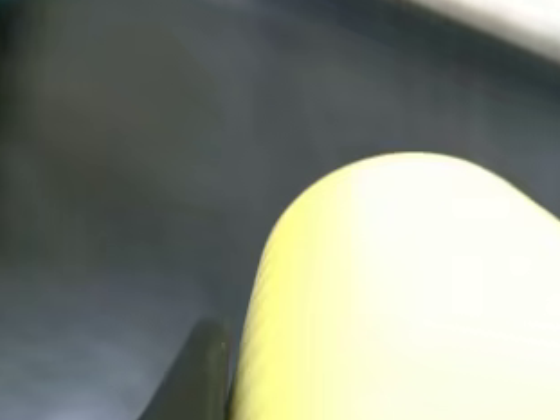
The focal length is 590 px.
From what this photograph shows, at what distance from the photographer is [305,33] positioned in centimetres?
40.9

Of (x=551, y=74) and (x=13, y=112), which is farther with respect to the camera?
(x=551, y=74)

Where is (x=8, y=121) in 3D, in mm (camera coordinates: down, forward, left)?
(-52, 323, 159)

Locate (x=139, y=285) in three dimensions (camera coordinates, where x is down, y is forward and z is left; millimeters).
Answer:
(44, 337, 83)

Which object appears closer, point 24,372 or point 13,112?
point 24,372

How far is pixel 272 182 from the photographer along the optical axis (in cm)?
39.2

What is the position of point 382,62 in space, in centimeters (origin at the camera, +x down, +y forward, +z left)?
(-10.8, 43.3, -7.4)

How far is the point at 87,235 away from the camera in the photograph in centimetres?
32.9

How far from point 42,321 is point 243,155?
16.3 centimetres

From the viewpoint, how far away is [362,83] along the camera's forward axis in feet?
1.442

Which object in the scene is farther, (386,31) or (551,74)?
(551,74)

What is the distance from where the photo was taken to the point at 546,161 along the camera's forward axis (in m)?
0.496

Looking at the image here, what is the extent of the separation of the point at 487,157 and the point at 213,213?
23.8cm

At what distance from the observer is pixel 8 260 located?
30.7cm

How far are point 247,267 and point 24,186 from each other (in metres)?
0.144

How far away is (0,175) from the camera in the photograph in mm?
315

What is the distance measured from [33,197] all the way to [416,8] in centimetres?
27.9

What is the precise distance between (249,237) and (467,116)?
208 mm

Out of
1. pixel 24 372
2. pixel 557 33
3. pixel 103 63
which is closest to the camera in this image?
pixel 24 372

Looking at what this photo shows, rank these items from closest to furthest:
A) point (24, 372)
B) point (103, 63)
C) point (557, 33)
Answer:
point (24, 372), point (103, 63), point (557, 33)

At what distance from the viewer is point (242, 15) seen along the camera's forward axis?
1.303 ft

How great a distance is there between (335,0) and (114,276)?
232 mm

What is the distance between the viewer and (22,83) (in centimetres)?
33.1
